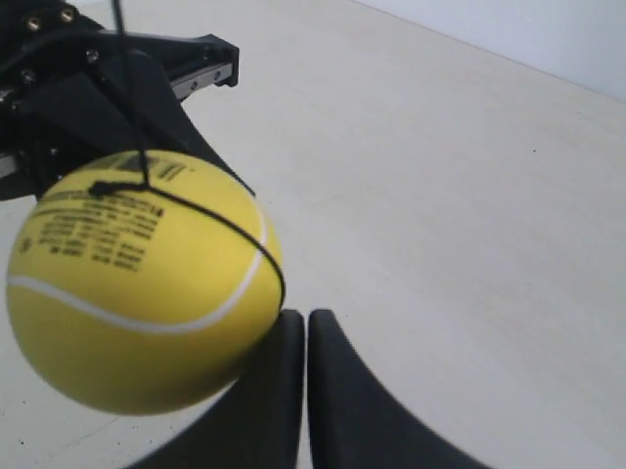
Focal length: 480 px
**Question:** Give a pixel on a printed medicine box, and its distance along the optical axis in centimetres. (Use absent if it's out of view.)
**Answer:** absent

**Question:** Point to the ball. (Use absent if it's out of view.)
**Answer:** x=142, y=279

